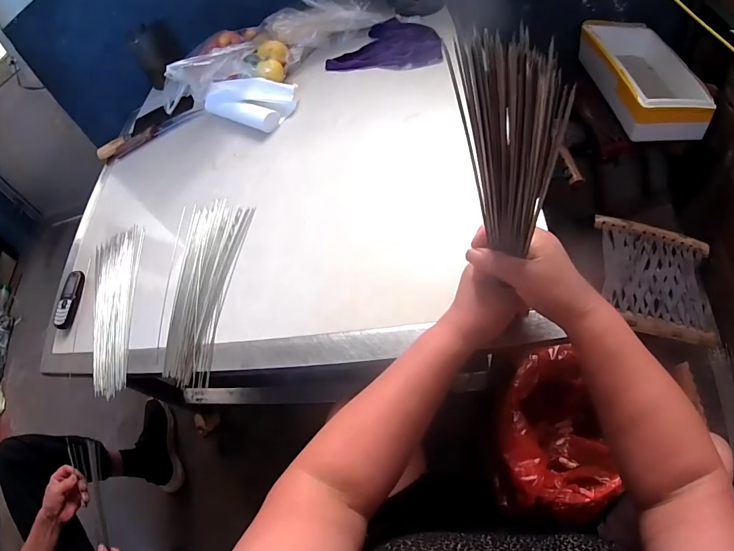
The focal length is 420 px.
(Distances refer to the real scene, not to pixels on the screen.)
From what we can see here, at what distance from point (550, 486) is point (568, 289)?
0.422 metres

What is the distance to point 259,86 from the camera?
0.696 metres

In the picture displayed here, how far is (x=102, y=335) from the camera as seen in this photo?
1.879ft

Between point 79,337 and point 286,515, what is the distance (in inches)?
21.42

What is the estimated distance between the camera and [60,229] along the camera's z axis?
1552 mm

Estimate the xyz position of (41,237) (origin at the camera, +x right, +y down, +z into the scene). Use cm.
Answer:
(-172.0, -21.2, 168.8)

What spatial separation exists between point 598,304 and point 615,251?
1.653 ft

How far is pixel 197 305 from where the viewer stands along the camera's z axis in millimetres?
555

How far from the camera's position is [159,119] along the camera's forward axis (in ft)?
2.766

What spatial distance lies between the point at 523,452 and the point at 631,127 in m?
0.711

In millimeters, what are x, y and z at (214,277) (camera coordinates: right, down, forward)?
(-219, 2, 568)

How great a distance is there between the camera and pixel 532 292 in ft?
1.132

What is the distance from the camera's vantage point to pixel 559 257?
0.340 m

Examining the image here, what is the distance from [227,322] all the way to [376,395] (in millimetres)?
267

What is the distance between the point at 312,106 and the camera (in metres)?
0.700

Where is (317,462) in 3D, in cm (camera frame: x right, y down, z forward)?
(-4.2, 15.3, 31.7)

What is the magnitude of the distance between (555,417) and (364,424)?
0.654 meters

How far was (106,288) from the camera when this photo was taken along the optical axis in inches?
24.50
